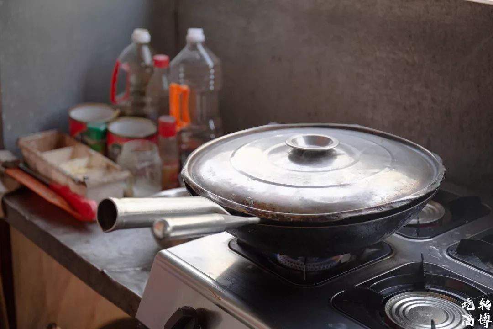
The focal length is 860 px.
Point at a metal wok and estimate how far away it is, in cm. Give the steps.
Location: (293, 231)
Endpoints: (154, 233), (419, 211)
Apparent size = sqrt((419 - 154)**2 + (233 - 211)**2) = 266 px
Actual size ~ 33.4 cm
Distance from the camera = focal length * actual size / apparent size = 860 * 33.4 / 266 = 108.0 cm
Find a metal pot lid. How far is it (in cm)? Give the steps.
Location: (312, 171)
Endpoints: (182, 173), (444, 171)
Apparent size = sqrt((444 - 182)**2 + (173 - 171)**2) = 262 px
Actual size ~ 35.5 cm
Distance from the camera = focal length * actual size / apparent size = 860 * 35.5 / 262 = 116.5 cm
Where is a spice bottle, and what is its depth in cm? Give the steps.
Location: (168, 152)
Endpoints: (166, 115), (170, 187)
Apparent size = sqrt((170 - 166)**2 + (187 - 115)**2) = 72 px
Actual size ~ 13.9 cm
Distance from the camera = focal length * actual size / apparent size = 860 * 13.9 / 72 = 166.0 cm
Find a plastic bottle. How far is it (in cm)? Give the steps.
Location: (200, 92)
Endpoints: (195, 28), (200, 144)
Apparent size = sqrt((200 - 195)**2 + (144 - 28)**2) = 116 px
Actual size ~ 24.4 cm
Distance from the camera = focal length * actual size / apparent size = 860 * 24.4 / 116 = 180.9 cm
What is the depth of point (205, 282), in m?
1.17
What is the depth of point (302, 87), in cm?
168.8
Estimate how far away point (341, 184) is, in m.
1.13
